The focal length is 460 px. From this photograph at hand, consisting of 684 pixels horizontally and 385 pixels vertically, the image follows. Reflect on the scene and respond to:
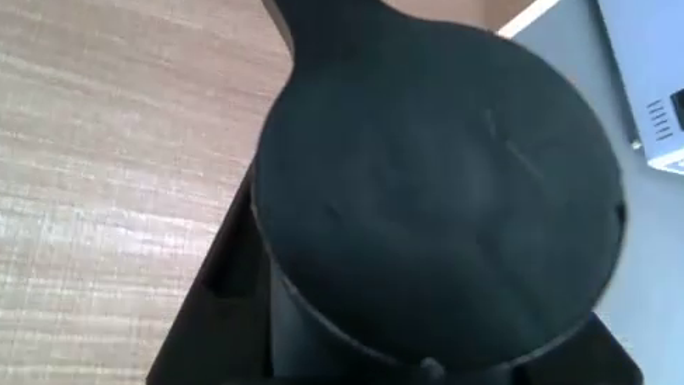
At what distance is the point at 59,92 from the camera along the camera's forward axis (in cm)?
22.3

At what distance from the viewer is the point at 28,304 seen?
0.624 feet

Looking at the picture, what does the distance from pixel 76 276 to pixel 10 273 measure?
0.085 ft

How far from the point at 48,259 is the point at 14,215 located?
25 mm

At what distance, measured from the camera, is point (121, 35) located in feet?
0.811

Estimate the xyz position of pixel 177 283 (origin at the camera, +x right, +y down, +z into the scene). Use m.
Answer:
(-0.082, 0.045, 0.222)

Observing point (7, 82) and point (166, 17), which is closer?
point (7, 82)

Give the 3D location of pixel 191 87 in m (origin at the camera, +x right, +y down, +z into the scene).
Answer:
(-0.088, -0.061, 0.258)

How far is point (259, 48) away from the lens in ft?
0.947

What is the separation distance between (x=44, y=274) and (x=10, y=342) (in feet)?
0.097

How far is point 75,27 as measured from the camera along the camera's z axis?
9.30 inches

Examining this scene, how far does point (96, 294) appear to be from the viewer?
0.204 meters

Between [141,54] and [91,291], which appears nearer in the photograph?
[91,291]

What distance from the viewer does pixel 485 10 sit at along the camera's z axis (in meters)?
0.388

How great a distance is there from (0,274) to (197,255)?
0.278 feet

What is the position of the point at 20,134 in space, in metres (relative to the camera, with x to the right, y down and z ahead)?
(-0.155, -0.028, 0.208)

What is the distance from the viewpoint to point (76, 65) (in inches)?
9.09

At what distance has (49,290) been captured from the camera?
196 millimetres

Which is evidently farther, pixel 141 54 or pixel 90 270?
pixel 141 54

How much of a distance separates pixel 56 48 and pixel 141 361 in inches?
6.52

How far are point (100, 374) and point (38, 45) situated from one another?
16.7cm
